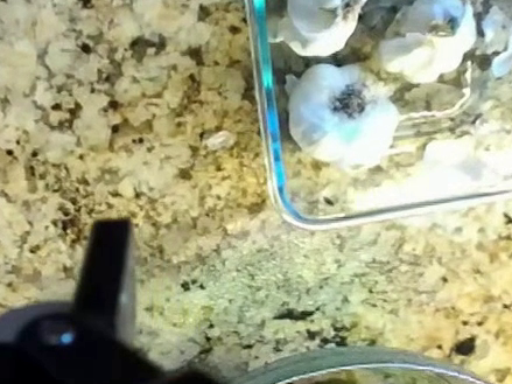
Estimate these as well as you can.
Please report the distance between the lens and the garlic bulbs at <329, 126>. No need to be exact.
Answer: It's 48 cm away.
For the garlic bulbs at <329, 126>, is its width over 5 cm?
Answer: Yes
